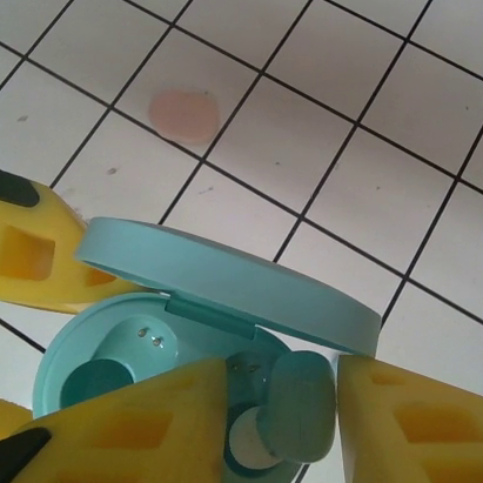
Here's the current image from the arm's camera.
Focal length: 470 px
Q: To slide the white tile seen at [336, 56] away from the lid, which way do I push it, left or right, from the camera's view?
A: right
Q: If someone looked at this image through the back of the sheet, on which side of the lid would they see the white tile seen at [336, 56], left or right?
A: left
Q: If a torch held at the camera lights two identical objects, which ends up lit more weakly, the white tile seen at [336, 56] or the lid?
A: the white tile
Q: Suppose the white tile seen at [336, 56] and the lid traded spots. Would the white tile seen at [336, 56] then be farther from the camera than the lid?
A: no
